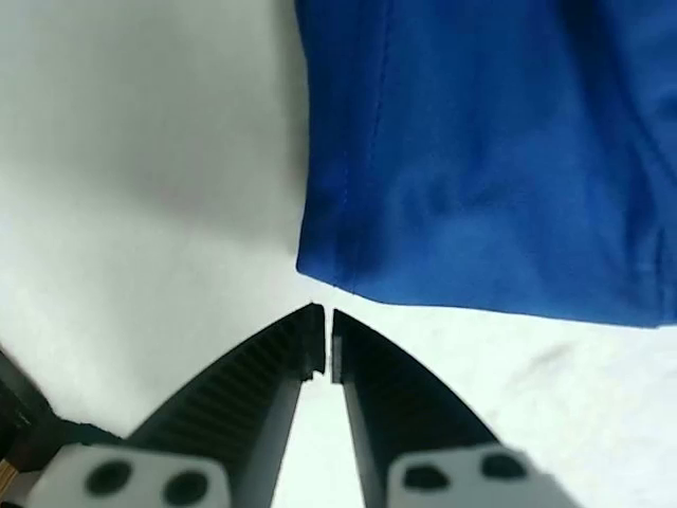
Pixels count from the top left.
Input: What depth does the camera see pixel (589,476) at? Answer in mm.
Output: 182 mm
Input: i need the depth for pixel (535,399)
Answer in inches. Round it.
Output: 6 in
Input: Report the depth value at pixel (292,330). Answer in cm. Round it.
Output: 12 cm
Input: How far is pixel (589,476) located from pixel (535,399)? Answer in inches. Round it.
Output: 2 in
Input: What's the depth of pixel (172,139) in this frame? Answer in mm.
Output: 124 mm
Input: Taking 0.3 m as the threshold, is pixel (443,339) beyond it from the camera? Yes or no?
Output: no
